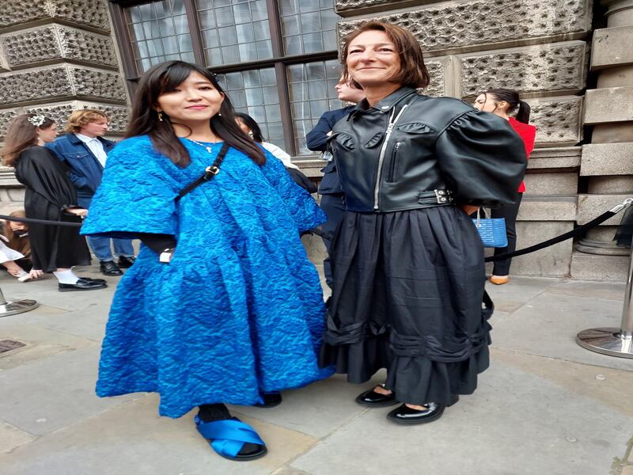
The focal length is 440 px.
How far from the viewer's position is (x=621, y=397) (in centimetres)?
208

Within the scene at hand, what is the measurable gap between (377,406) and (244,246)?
1030 mm

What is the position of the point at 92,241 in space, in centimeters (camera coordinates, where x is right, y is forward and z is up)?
(-259, 509, -5)

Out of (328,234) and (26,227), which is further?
(26,227)

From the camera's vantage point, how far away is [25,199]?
4465 millimetres

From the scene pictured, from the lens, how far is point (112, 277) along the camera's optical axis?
5.04 m

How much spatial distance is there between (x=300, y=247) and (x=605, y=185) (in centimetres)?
307

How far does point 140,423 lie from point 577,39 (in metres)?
4.16

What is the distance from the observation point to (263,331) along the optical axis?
183 centimetres

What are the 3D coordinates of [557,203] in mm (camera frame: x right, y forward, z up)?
(2102, 3822, 300)

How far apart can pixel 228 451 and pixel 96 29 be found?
18.5ft

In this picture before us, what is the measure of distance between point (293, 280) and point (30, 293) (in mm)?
4052

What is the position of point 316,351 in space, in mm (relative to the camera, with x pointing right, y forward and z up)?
(2, 2053, -532)

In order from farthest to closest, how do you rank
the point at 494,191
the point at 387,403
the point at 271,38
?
the point at 271,38 > the point at 387,403 > the point at 494,191

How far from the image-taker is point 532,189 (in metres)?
3.98

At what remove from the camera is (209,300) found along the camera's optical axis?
5.60ft

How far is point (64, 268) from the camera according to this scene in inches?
182

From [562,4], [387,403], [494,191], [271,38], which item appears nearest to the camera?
[494,191]

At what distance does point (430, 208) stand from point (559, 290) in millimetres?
2531

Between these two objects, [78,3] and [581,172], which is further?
[78,3]

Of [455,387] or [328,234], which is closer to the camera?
[455,387]

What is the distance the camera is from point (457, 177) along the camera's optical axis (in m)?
1.65

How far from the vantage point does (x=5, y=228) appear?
17.0 feet
